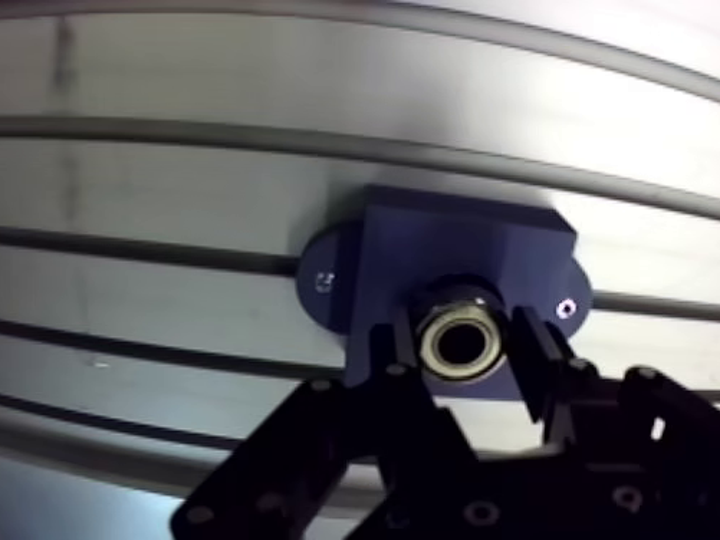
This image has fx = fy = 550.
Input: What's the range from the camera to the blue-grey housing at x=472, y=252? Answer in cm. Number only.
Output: 18.6
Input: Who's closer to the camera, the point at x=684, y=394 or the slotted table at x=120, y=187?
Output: point at x=684, y=394
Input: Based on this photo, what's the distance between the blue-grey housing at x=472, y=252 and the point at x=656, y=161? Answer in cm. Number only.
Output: 8.9
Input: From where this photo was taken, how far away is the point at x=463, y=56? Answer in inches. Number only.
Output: 7.1
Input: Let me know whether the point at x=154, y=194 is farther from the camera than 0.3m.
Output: No
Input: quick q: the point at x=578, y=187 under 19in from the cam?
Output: Yes
